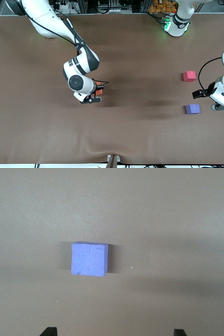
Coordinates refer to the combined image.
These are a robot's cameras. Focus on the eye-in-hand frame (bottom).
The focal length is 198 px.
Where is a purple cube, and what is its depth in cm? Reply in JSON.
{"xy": [90, 260], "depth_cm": 36.1}
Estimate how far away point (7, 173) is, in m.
0.392
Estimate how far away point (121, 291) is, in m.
0.430
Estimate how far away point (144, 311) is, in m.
0.437
